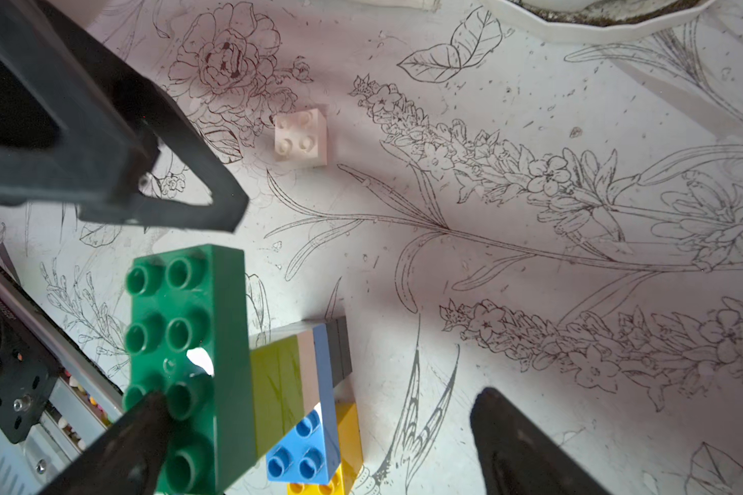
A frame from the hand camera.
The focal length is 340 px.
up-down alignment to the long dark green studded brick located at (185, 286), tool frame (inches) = 1.4 up
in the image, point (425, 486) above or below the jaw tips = below
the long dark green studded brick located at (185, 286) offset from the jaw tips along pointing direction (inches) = 0.2
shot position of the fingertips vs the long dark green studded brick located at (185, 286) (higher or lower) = lower
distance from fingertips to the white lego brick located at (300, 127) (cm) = 17.3
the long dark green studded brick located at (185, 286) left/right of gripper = left
